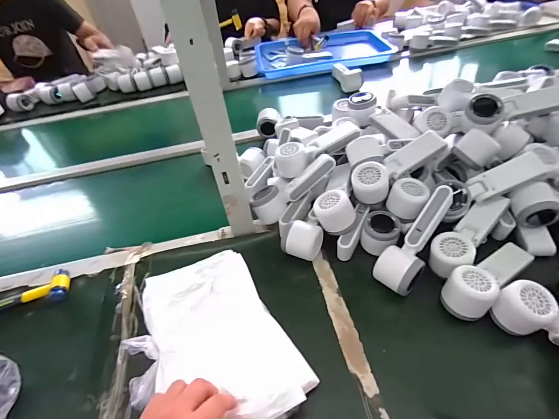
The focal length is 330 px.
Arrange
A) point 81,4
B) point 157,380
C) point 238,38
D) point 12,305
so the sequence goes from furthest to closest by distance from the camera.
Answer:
point 81,4
point 238,38
point 12,305
point 157,380

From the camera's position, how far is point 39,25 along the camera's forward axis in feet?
4.404

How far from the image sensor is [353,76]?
0.942 meters

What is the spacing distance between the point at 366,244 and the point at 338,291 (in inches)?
3.81

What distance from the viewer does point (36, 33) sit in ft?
4.385

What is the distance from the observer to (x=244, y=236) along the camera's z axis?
0.576m

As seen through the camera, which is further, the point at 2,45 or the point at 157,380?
the point at 2,45

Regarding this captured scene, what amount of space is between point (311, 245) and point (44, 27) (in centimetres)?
156.5

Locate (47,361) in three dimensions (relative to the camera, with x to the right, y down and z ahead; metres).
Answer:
(-0.337, 0.220, 0.473)

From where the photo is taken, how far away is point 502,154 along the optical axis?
1.853 ft

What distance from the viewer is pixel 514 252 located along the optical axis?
0.493 m

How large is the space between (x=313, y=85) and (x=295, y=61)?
105 millimetres

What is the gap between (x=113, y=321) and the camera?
50.1 centimetres

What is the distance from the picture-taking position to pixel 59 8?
4.344 ft

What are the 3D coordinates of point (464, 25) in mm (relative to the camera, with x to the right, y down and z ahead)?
(696, -693, 1227)

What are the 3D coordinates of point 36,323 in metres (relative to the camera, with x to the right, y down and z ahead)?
(-0.382, 0.179, 0.512)

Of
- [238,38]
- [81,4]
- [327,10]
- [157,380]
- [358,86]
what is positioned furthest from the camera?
[81,4]

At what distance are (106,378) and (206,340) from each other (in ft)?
0.513

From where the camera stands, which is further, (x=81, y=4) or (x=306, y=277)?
(x=81, y=4)

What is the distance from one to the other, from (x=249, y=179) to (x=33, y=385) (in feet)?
1.533

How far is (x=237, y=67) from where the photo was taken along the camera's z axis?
1093 millimetres

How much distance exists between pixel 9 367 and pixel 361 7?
5.146 feet
